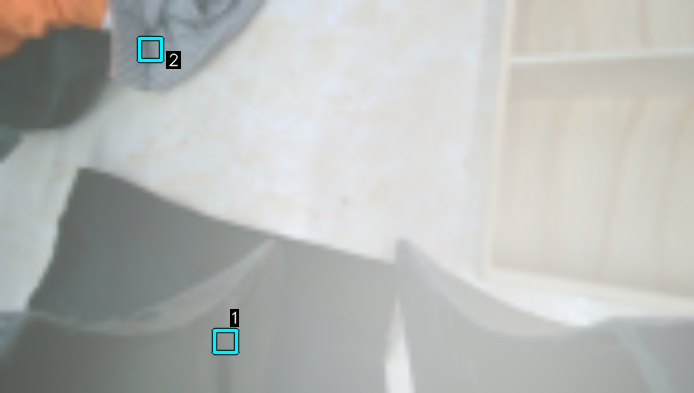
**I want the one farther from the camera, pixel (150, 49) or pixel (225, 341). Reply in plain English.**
In terms of distance to the camera, between pixel (150, 49) and pixel (225, 341) the larger belongs to pixel (150, 49).

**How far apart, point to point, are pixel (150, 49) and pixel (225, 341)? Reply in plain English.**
Straight-line distance, pixel (150, 49) to pixel (225, 341): 33.4 centimetres.

